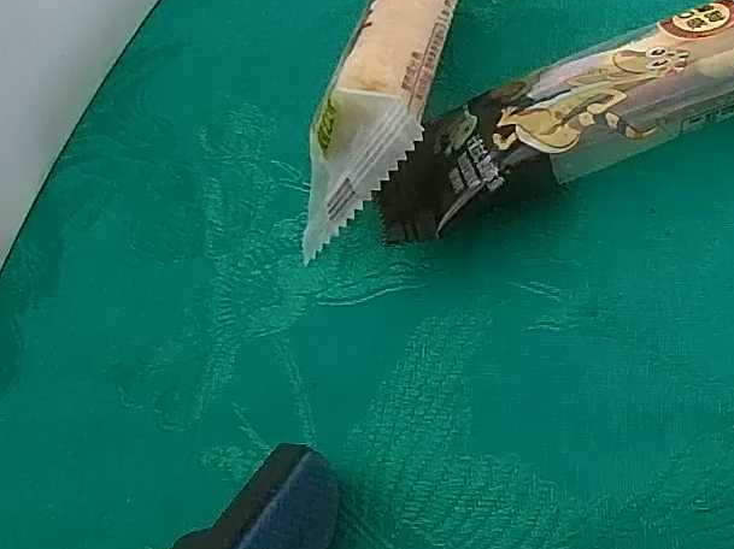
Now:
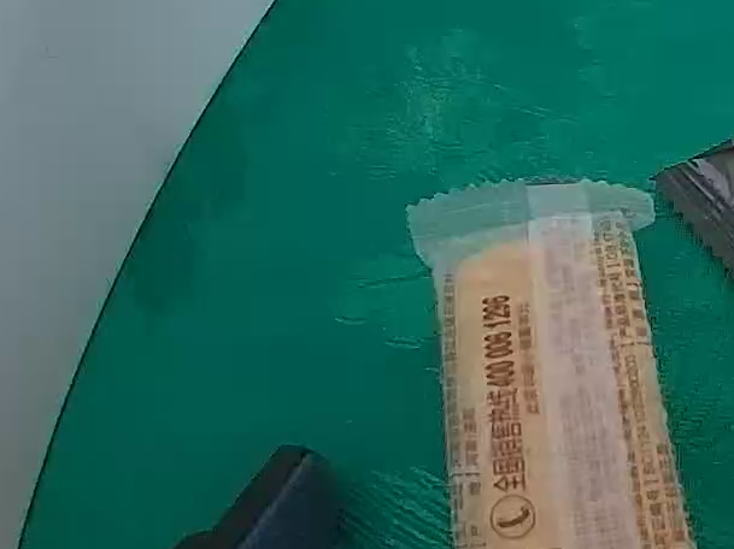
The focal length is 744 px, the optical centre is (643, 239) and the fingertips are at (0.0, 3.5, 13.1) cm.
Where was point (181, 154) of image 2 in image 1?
[17, 242]
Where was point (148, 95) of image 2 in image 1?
out of view
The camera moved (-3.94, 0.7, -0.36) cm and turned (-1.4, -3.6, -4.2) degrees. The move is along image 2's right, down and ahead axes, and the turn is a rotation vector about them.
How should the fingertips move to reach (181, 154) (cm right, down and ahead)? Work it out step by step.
Match in image 1: (17, 242)
Lens distortion: too large to triangulate
Depth ~ 15.3 cm
Right of the camera ~ -11.1 cm
Down from the camera ~ -2.0 cm
From the fingertips = (right, down, depth) - fingertips = (-11.1, -2.0, 15.3) - (0.0, 3.5, 13.1) = (-11.1, -5.5, 2.2) cm
Would closing now pinch that exact spot? no
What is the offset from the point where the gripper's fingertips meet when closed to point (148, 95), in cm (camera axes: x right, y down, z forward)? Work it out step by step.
Match in image 1: out of view, so can't triangulate
Depth ~ 13.8 cm
Right of the camera ~ -11.1 cm
Down from the camera ~ -3.2 cm
From the fingertips = (right, down, depth) - fingertips = (-11.1, -3.2, 13.8) - (0.0, 3.5, 13.1) = (-11.1, -6.7, 0.7) cm
Would closing now pinch that exact spot? no
